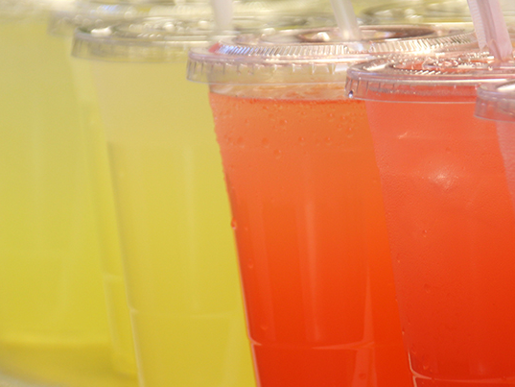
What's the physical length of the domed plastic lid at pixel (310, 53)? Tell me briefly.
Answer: The real-world length of the domed plastic lid at pixel (310, 53) comes to approximately 3.9 inches.
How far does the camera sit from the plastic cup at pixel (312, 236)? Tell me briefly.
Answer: The range from the camera to the plastic cup at pixel (312, 236) is 25.8 inches.
